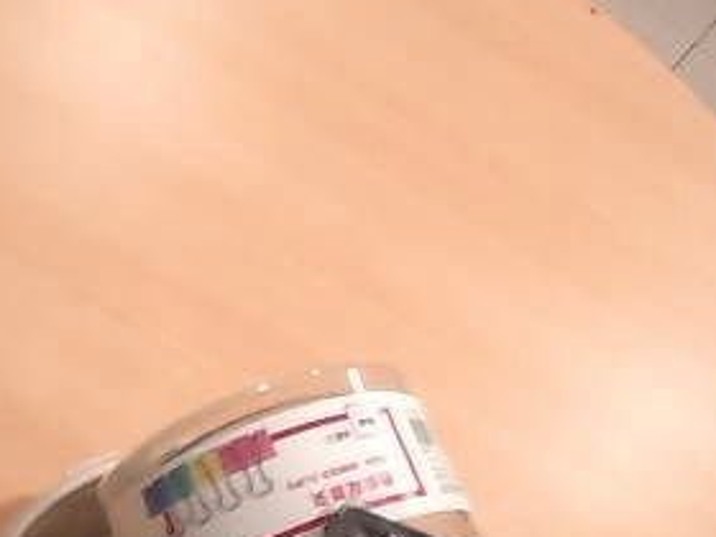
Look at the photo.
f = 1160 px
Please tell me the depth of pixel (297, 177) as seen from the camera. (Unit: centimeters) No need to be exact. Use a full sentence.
Relative to the camera, pixel (297, 177) sits at a depth of 58 centimeters.
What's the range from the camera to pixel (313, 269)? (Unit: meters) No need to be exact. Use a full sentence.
The distance from the camera to pixel (313, 269) is 0.55 meters.
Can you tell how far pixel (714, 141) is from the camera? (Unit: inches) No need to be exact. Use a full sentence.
Seen from the camera, pixel (714, 141) lies at a depth of 30 inches.
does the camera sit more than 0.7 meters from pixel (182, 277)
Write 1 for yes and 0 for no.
0
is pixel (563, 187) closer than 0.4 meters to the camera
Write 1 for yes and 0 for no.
0
